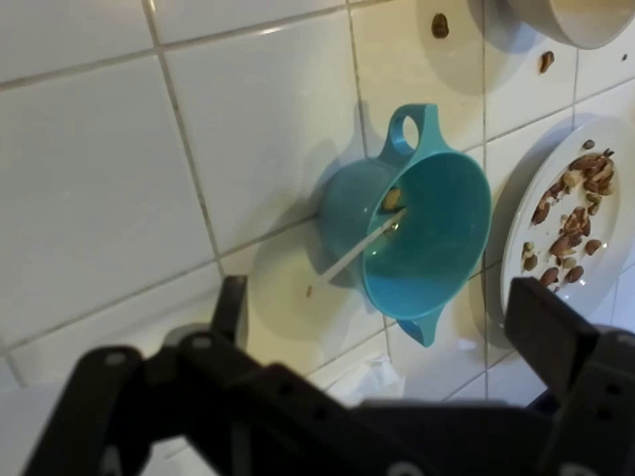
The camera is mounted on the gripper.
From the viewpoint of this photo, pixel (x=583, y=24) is 32 cm away.
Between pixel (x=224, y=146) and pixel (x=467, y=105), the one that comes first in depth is pixel (x=224, y=146).
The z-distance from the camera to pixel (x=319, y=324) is 33 cm.
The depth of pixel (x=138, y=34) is 21 cm.
